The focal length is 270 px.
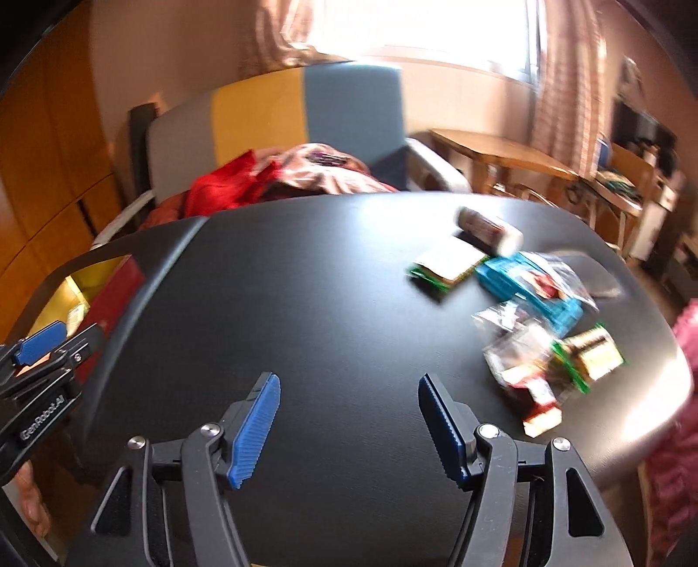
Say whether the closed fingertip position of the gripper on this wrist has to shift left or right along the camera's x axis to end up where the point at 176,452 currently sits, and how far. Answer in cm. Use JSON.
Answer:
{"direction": "left", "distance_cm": 5.7}

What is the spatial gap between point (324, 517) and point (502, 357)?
196 millimetres

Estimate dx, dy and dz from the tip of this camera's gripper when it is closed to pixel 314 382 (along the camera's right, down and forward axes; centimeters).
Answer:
(-3.1, 3.1, 9.9)

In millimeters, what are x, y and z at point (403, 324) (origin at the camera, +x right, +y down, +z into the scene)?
(56, 19, 268)

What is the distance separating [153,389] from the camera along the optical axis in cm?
22.5

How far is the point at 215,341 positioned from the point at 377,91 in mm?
1013

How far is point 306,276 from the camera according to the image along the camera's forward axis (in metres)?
0.334

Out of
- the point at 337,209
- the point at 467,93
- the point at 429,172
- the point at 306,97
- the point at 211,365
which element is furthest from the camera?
the point at 467,93

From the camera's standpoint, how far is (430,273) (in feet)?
0.982

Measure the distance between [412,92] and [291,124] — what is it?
2.124ft

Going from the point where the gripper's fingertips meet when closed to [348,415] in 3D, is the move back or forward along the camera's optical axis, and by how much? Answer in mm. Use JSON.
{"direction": "forward", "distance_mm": 75}

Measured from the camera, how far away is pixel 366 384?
0.224 m

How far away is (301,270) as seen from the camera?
343mm

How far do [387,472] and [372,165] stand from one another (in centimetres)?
99.9

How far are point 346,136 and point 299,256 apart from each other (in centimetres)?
75.0

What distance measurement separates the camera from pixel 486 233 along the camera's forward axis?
32.8 cm

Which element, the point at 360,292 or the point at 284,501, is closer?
the point at 284,501

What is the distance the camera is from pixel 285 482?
16.6 cm

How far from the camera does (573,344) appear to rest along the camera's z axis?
0.193 meters

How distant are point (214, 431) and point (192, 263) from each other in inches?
15.61

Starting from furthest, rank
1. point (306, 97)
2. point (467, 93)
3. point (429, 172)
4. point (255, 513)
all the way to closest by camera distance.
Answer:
point (467, 93) > point (306, 97) > point (429, 172) > point (255, 513)

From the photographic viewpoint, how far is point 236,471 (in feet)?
0.201

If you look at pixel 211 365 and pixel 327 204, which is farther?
pixel 327 204

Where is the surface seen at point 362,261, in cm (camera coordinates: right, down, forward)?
(1.9, -5.8, 34.7)

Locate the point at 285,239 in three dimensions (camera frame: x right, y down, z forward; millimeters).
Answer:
(-97, -104, 403)

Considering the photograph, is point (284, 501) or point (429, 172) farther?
point (429, 172)

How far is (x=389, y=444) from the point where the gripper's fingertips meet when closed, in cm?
9.3
